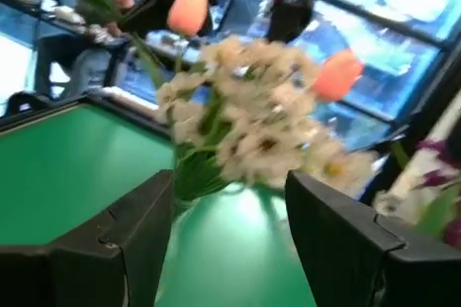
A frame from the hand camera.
[request] In the end effector's frame, what's the up/down move from the current aim to the tulip at 341,68? No need to be exact.
[reply] 14 mm up
[request] Give the two-axis move, ignoring depth, that centers the gripper on the pink flower at 189,8. No need to be exact.
[reply] 16 mm to the left and 62 mm up
[request] In the left-right direction, how far is the tulip at 341,68 from the fingers? No need to be exact.
[reply] 114 mm to the right
[request] How far is the tulip at 341,68 beyond where the jaws currently end, along the gripper axis? No need to be exact.
[reply] 175 mm
[request] Checking: how far is the pink flower at 189,8 from my camera right now? No need to be exact.
[reply] 303 mm
